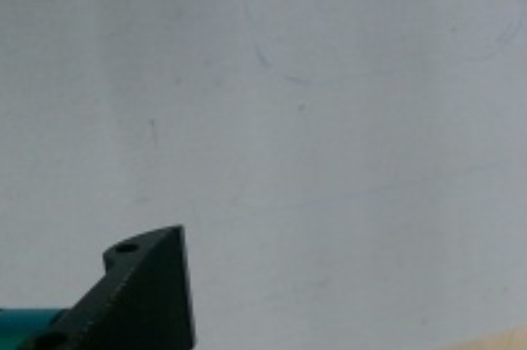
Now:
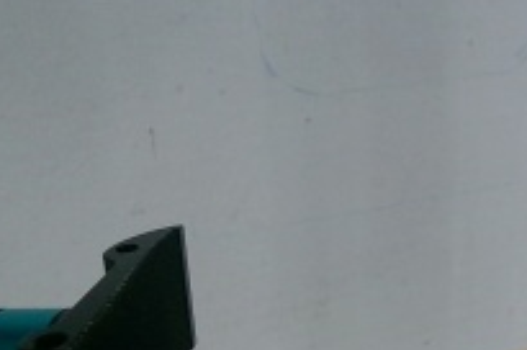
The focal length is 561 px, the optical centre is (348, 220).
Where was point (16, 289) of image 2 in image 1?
[28, 277]
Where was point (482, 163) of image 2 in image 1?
[469, 145]
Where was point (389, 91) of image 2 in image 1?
[377, 78]
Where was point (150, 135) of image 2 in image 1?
[151, 126]
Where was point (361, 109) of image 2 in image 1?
[351, 96]
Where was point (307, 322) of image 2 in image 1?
[307, 304]
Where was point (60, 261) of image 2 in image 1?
[69, 249]
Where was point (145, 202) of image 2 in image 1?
[148, 190]
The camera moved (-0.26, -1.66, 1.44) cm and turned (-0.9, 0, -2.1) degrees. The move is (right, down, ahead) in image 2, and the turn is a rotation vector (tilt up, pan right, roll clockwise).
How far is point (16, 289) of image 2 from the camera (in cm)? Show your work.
Same point in image 1: (28, 277)
Lens distortion: small
With the camera's turn undone = (28, 277) rotated by (0.9, 0, 2.1) degrees = (27, 256)
Shift in y = 256 - 289 = -33 px
Pixels from centre = 256 - 220 = 36 px
Depth = (focal length * move down - pixels from centre * move ahead) / shift = (561 * (-1.66) - 36 * 1.44) / (-33) = (-931.26 - 51.84) / (-33) = -983.1 / (-33) = 29.8 cm
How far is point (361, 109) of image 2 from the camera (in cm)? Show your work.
Same point in image 1: (351, 96)
Lens distortion: small
With the camera's turn undone = (351, 96) rotated by (0.9, 0, 2.1) degrees = (356, 87)
Shift in y = 87 - 109 = -22 px
Pixels from centre = 87 - 220 = -133 px
Depth = (focal length * move down - pixels from centre * move ahead) / shift = (561 * (-1.66) - (-133) * 1.44) / (-22) = (-931.26 - (-191.52)) / (-22) = -739.74 / (-22) = 33.6 cm
